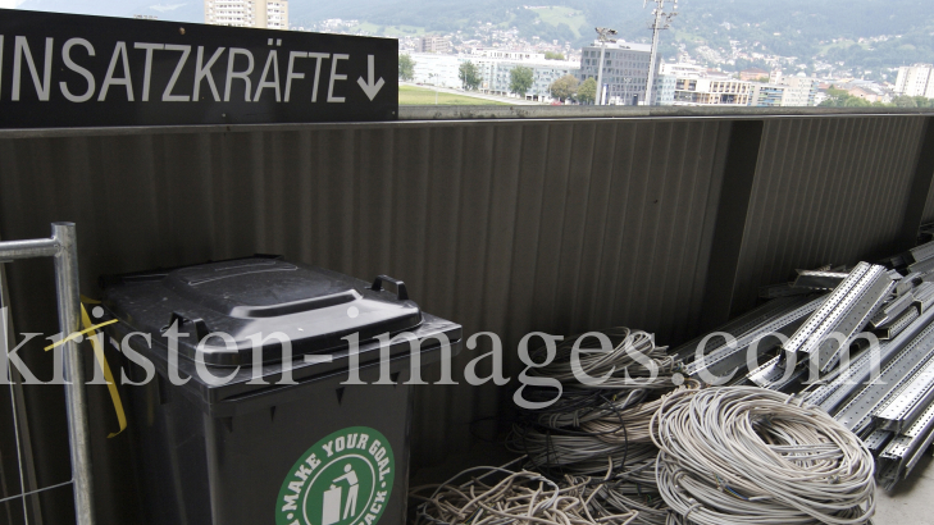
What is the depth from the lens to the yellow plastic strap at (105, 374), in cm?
183.2
